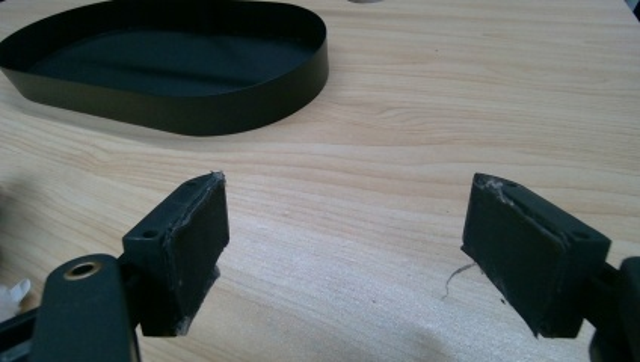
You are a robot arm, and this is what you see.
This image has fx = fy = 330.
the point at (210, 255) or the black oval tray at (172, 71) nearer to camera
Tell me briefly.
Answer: Closer: the point at (210, 255)
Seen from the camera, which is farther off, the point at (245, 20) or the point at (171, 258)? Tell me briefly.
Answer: Farther: the point at (245, 20)
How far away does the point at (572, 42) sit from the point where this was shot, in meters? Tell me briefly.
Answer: Roughly 0.263 m from the viewpoint.
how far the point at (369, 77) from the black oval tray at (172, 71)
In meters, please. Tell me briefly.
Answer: Close to 0.166 m.
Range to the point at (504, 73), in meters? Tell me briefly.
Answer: It's 0.239 m away.
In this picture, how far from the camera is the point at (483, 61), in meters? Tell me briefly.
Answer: Depth: 0.253 m.
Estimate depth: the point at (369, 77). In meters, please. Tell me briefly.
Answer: About 0.249 m.
